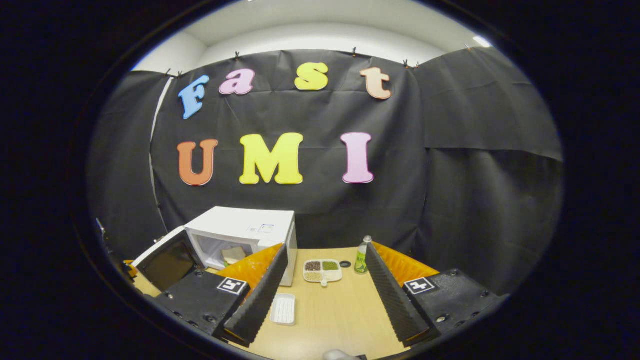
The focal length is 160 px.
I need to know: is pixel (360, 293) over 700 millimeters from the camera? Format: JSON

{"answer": false}

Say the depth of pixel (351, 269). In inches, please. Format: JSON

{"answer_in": 24.8}

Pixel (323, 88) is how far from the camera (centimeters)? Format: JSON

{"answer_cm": 77.5}

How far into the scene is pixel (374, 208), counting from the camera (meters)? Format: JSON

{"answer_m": 0.879}

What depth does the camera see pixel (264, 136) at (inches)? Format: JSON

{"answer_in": 30.9}

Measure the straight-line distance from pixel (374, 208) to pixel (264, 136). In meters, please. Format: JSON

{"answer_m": 0.764}

